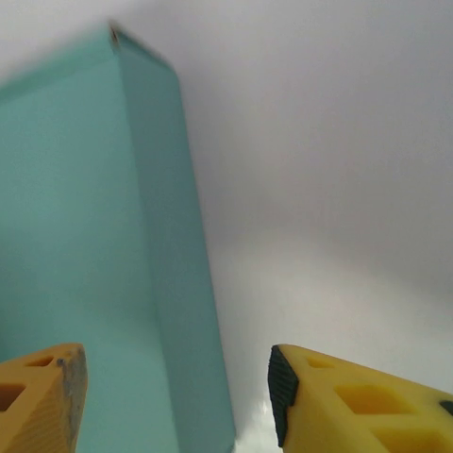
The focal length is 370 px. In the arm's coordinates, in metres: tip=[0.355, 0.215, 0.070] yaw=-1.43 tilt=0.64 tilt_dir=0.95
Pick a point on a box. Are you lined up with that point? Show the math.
Box: at (51, 236)
Spot straight below the gripper: (243, 316)
Offset right in the picture ~ -0.050 m
Offset up in the picture ~ 0.032 m
Picture right, in the arm's axes = (cos(yaw), sin(yaw)) = (cos(-1.43), sin(-1.43)) = (0.140, -0.990)
Picture up, in the arm's axes = (-sin(yaw), cos(yaw)) = (0.990, 0.140)
Move = offset right * picture right + offset up * picture up = -0.050 * (0.140, -0.990) + 0.032 * (0.990, 0.140) = (0.025, 0.054) m
Goal = tip + move = (0.355, 0.215) + (0.025, 0.054) = (0.380, 0.269) m
Distance to move = sqrt(0.025**2 + 0.054**2) = 0.060 m
Lined up (within 0.02 m)? 0.060 >= 0.02, so no
